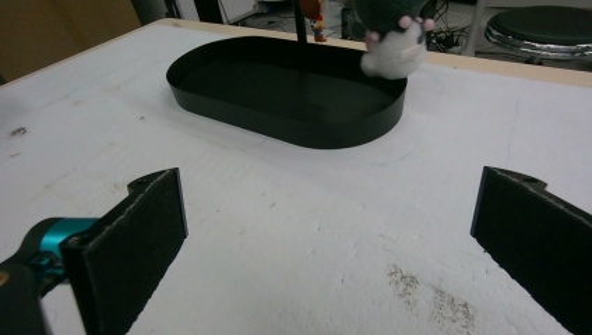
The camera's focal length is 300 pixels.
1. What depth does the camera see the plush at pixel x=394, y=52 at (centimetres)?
~27.6 centimetres.
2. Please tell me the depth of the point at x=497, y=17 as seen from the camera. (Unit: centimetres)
~91.7 centimetres.
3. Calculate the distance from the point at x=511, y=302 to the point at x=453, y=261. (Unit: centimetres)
~3.4 centimetres.
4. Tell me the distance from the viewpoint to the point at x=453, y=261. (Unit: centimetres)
~18.8 centimetres.
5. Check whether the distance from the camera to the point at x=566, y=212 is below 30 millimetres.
No.
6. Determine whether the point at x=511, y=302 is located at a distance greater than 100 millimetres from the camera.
Yes.
